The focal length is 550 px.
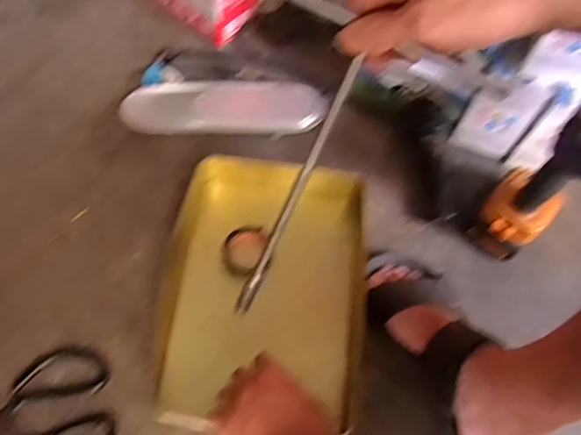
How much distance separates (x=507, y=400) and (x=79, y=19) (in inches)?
30.34

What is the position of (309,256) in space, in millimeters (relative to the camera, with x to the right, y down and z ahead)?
(23, 49, 680)

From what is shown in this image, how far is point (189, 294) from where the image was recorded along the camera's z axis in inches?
25.07

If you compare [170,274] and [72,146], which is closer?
[170,274]

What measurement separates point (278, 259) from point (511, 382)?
0.282 meters

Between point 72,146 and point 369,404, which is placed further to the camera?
point 72,146

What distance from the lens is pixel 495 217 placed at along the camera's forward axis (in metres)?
0.652

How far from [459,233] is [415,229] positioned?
0.055 m

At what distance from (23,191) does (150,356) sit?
0.988 feet

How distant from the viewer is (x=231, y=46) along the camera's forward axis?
82.4cm

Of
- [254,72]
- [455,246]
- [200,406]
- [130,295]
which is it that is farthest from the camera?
[254,72]

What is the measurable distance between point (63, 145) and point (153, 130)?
12.1 centimetres

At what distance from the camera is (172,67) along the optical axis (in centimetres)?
77.5

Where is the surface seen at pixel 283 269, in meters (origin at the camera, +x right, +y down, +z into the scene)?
(-0.008, 0.062, 0.654)

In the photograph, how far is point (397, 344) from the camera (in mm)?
586

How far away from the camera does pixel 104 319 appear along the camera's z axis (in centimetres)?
62.1

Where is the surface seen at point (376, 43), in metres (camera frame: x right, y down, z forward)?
(0.055, -0.111, 0.350)

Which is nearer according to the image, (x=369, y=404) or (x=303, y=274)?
(x=369, y=404)

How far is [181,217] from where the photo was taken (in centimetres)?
66.9

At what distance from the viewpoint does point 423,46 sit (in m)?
0.336

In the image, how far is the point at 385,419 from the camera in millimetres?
584

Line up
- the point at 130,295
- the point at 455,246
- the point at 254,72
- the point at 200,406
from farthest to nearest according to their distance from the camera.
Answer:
the point at 254,72 → the point at 455,246 → the point at 130,295 → the point at 200,406

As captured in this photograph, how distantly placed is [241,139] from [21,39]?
1.244 ft
